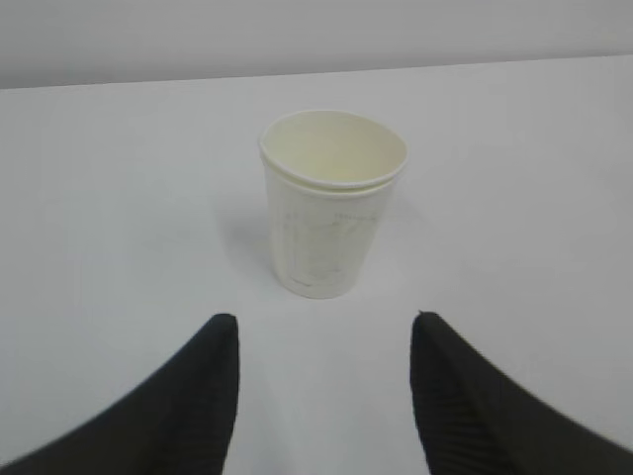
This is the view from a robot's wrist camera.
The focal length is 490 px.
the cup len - 0.100 m
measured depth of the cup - 0.269 m
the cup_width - 0.063 m
